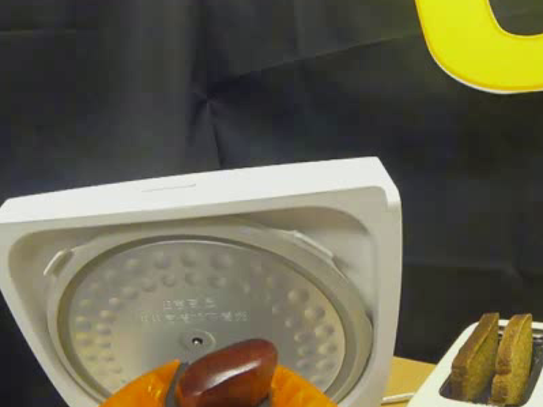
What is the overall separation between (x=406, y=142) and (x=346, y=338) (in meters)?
0.44

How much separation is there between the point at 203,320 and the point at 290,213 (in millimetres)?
87

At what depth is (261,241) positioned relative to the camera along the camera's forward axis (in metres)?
0.21

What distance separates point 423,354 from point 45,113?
78.1 centimetres

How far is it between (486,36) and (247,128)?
0.50 m

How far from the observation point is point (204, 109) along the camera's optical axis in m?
0.87

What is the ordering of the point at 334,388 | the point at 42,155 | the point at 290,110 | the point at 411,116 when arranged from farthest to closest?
the point at 290,110
the point at 42,155
the point at 411,116
the point at 334,388

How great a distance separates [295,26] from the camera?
28.11 inches

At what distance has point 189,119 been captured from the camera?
2.763 feet

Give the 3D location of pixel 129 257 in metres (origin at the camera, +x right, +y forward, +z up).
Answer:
(-0.071, 0.211, -0.032)

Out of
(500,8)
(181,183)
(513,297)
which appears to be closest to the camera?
(181,183)

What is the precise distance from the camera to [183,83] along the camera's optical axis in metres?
0.83

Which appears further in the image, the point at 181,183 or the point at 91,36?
the point at 91,36

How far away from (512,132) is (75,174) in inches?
26.93

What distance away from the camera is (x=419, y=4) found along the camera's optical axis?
54.2cm

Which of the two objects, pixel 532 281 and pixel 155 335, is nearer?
pixel 155 335

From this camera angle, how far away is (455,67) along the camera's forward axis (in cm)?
53.0

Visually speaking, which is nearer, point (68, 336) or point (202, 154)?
point (68, 336)

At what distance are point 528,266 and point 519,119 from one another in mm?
212

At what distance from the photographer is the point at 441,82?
1.803 feet

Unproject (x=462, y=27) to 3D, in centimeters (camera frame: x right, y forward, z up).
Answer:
(26.7, 50.8, 26.0)

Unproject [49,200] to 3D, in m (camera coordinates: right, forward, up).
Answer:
(-0.116, 0.209, 0.000)

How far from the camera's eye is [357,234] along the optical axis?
0.21 metres
